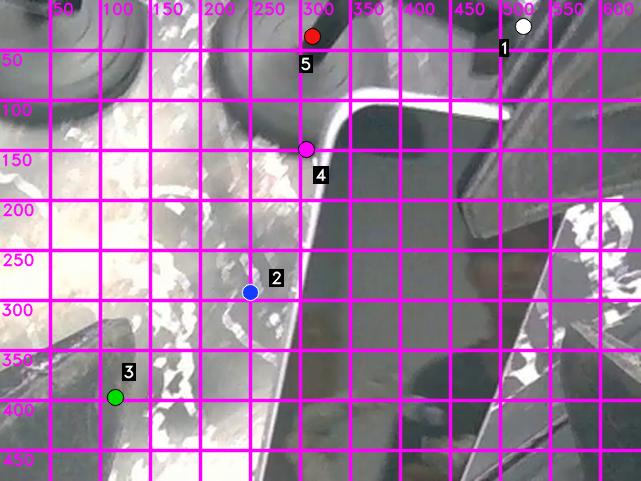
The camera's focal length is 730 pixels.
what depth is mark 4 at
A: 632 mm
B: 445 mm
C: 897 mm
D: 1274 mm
B
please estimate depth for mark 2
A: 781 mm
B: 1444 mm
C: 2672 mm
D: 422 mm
D
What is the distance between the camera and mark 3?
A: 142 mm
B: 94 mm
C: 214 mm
A
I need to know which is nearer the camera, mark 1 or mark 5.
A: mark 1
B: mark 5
A
